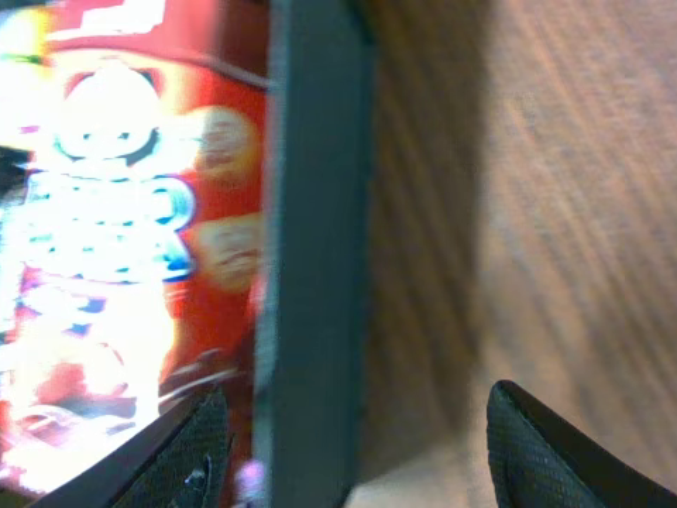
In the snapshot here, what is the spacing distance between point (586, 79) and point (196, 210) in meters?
0.141

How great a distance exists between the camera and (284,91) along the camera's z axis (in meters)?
0.112

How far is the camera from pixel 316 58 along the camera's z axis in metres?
0.131

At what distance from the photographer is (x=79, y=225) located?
12.5cm

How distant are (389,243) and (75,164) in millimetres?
108

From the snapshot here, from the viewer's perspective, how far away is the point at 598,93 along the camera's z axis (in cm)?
15.8

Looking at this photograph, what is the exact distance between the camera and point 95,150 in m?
0.124

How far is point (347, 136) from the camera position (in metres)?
0.159

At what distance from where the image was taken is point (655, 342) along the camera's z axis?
0.152m

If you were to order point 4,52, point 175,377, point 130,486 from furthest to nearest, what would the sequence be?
point 4,52, point 175,377, point 130,486

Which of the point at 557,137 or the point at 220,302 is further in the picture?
the point at 557,137

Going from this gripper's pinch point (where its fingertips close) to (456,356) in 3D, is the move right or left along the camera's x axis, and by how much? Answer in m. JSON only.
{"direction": "right", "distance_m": 0.042}

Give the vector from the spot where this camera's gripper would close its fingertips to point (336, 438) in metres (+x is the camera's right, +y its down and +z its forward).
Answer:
(-0.003, 0.030, 0.066)

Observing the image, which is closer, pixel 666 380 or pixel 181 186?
pixel 181 186

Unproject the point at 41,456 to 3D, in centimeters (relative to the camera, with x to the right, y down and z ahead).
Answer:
(-8.1, 5.5, 12.6)

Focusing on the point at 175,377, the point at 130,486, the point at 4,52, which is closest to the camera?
the point at 130,486

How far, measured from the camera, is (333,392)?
0.156 m

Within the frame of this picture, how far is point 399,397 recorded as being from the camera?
17.7 cm

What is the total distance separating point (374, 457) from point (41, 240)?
0.451ft

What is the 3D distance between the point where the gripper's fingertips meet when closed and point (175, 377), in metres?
0.048

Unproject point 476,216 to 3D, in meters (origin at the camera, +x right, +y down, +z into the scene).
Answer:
(0.051, -0.014, 0.169)

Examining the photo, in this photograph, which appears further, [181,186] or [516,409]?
[181,186]

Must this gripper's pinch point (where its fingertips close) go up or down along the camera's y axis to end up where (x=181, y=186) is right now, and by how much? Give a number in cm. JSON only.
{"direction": "up", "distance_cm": 5.1}

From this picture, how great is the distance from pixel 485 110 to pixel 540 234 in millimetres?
50

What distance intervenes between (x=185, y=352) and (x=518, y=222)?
0.396ft

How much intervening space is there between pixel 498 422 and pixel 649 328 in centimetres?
10.3

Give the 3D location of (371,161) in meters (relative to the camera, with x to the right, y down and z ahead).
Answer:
(0.013, -0.036, 0.180)
